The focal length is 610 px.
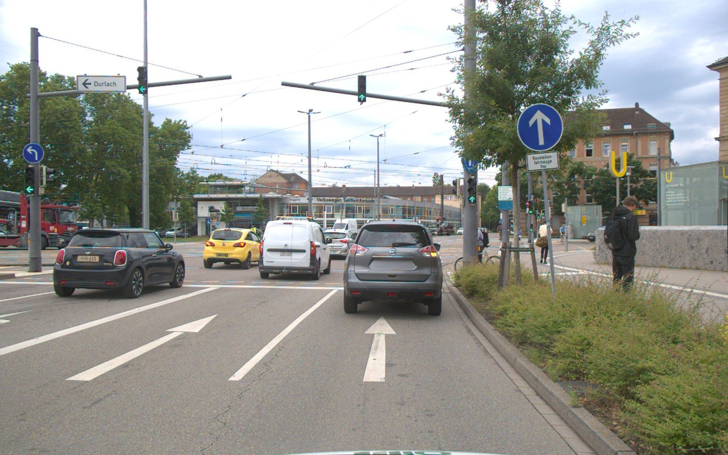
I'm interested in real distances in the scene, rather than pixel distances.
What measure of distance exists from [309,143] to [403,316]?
58.3 m

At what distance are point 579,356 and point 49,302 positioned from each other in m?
10.4

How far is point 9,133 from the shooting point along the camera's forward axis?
75730 millimetres

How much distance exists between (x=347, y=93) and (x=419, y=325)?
11.4m

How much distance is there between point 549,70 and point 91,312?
9.08 m

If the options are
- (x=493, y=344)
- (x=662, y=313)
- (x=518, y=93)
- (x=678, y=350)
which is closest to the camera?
(x=678, y=350)

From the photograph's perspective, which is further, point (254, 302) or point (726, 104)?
point (726, 104)

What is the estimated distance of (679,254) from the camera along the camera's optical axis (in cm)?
2108

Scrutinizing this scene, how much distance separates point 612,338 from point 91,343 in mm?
6302

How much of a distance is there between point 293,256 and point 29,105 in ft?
212

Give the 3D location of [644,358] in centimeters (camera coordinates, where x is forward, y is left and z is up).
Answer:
(467, -209, -98)

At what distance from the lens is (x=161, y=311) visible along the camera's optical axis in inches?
434

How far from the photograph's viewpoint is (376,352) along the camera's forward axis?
777cm

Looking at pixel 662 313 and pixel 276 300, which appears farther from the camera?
pixel 276 300

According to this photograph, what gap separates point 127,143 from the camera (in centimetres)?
7772

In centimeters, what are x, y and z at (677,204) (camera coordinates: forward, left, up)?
(3057, -1535, 90)

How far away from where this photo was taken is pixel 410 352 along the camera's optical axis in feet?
25.2

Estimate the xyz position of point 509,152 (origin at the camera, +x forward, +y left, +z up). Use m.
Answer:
(11.85, -2.70, 1.32)

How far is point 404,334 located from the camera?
9.12 metres

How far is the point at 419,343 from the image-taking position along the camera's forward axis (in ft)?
27.4

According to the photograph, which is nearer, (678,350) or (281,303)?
(678,350)

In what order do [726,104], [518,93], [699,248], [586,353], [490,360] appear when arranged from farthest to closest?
[726,104]
[699,248]
[518,93]
[490,360]
[586,353]

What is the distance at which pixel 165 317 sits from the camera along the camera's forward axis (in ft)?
34.2
